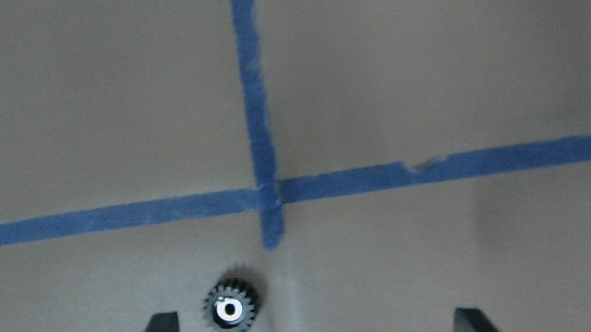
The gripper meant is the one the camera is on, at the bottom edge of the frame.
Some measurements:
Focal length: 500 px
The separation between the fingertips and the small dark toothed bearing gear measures 5.6 cm.
